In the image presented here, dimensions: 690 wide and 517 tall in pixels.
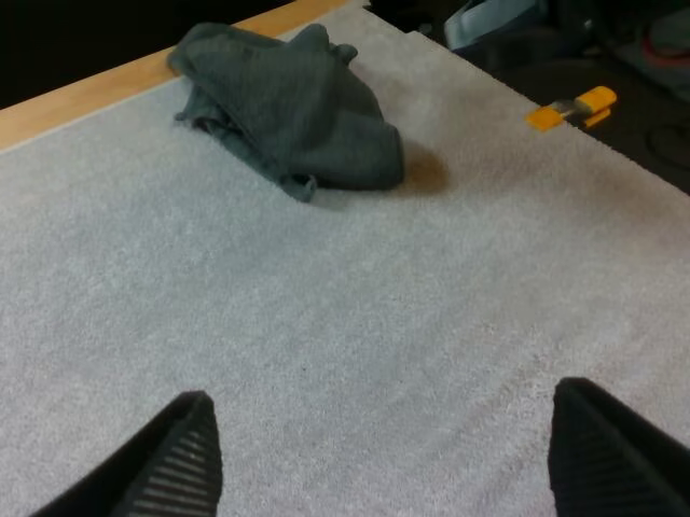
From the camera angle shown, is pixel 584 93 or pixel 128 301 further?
pixel 584 93

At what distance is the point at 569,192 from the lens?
0.63m

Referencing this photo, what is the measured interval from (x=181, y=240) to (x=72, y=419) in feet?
0.55

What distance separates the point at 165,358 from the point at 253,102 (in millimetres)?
265

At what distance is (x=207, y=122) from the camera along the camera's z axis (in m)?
0.62

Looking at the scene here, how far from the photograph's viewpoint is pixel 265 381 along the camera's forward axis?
1.515 feet

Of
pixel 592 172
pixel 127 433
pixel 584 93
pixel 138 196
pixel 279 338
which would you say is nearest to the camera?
pixel 127 433

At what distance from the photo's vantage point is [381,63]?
734 mm

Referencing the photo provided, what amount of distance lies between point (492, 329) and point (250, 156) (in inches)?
10.58

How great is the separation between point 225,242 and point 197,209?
0.147 feet

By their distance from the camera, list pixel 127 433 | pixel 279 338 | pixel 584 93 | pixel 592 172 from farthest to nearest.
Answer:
pixel 584 93 → pixel 592 172 → pixel 279 338 → pixel 127 433

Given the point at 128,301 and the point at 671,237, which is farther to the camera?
the point at 671,237

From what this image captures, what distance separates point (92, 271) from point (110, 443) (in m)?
0.14

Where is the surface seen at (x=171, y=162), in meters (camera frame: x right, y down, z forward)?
(-0.169, -0.098, 0.592)

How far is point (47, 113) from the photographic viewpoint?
61.6cm

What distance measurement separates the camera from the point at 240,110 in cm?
60.7

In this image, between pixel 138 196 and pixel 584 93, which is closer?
pixel 138 196

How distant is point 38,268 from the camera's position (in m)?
0.50

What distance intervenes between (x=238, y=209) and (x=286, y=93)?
12.2 centimetres

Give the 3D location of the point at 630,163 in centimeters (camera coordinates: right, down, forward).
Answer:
(27.3, -10.9, 67.0)

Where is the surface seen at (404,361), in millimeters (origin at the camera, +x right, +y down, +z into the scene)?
(33, 67, 485)

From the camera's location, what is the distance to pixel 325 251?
1.791 feet

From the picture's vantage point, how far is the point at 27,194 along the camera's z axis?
21.51 inches
